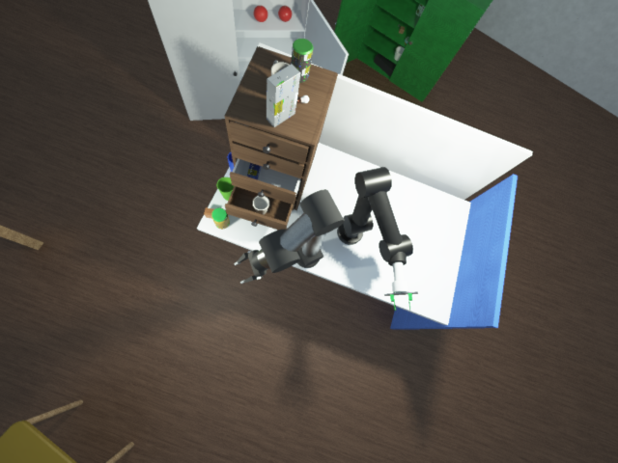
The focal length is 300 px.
- how far away is the box @ <282, 95> from the camera in this shot
a: 135.9 cm
b: 87.5 cm
- b: 87.5 cm
- is the jar @ <220, 218> more distant from the lens than the can @ <302, 57>
a: Yes
b: No
- a: Yes
- Where along the depth axis is the point at <251, 193>, counting from the camera?
a: 138.2 cm
b: 86.2 cm
- a: 138.2 cm
- I'd like the distance from the camera to the point at <267, 235>.
a: 241.2 cm
b: 147.0 cm
c: 89.6 cm
d: 54.6 cm
- c: 89.6 cm
- Need the closer of the point at <253, 262> and the point at <333, 217> to the camera.
a: the point at <333, 217>
b: the point at <253, 262>
- a: the point at <333, 217>
